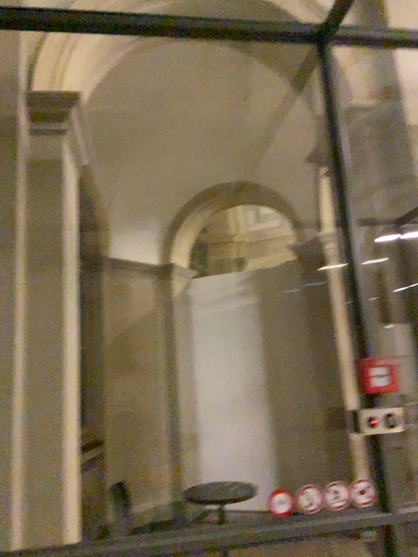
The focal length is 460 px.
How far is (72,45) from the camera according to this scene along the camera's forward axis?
8.44 feet

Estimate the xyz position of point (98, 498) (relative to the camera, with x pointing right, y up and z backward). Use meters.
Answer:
(-0.50, -1.03, -2.12)

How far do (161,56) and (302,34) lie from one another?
192cm

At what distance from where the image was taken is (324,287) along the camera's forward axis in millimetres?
1848

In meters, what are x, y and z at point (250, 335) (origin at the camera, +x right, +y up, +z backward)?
(0.16, -0.24, -1.80)

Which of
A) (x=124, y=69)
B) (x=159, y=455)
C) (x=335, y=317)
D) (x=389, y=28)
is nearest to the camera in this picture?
(x=159, y=455)

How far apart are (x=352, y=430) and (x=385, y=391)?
214 millimetres

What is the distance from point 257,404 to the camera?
1.75 m

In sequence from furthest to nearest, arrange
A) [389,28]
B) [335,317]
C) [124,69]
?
[124,69] → [389,28] → [335,317]

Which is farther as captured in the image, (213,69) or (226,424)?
(213,69)

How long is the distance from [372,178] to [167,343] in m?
1.77

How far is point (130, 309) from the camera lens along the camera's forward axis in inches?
69.5

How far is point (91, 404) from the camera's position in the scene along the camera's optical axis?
1.75 metres

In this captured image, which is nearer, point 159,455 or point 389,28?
point 159,455

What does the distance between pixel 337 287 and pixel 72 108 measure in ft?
5.52

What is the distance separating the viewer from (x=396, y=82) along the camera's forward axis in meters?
2.73

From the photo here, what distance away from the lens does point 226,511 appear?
67.0 inches

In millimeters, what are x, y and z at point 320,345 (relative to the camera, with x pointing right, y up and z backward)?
(435, -285, -1798)

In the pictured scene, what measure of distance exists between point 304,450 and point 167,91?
3.71 metres

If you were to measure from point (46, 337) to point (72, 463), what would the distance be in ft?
1.92

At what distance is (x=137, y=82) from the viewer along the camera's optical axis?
4.21 m

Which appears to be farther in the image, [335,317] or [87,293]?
[87,293]

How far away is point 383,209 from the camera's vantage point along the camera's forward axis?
2.71 meters
